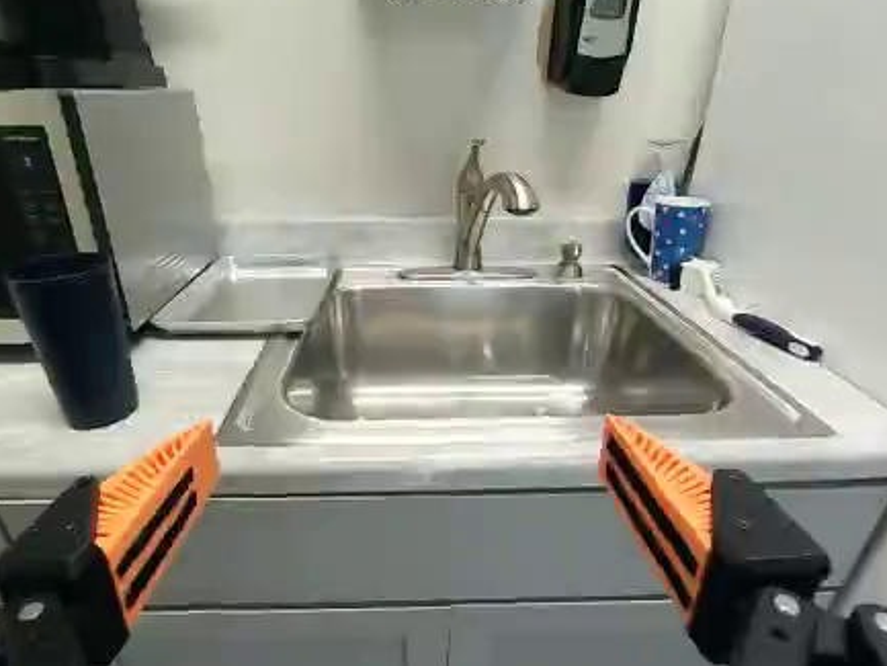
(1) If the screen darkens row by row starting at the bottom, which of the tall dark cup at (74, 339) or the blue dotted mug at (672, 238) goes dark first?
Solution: the tall dark cup
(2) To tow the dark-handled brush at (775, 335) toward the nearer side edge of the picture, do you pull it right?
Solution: yes
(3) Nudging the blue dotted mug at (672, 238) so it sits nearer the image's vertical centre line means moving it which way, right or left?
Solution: left
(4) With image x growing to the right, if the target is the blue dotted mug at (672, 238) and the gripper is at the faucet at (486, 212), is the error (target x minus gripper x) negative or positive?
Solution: positive
